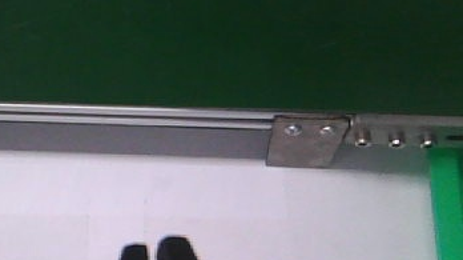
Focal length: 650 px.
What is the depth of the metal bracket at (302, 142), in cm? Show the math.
Real span ≈ 3.4 cm
Endpoints: (269, 142), (342, 142)
Span in the image = 342 − 269 = 73 px
Distance from the camera = focal length × real span ÷ span in the image = 650 × 3.4 ÷ 73 = 30.3 cm
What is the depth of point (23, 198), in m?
0.367
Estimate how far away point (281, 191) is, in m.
0.355
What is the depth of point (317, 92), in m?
0.297
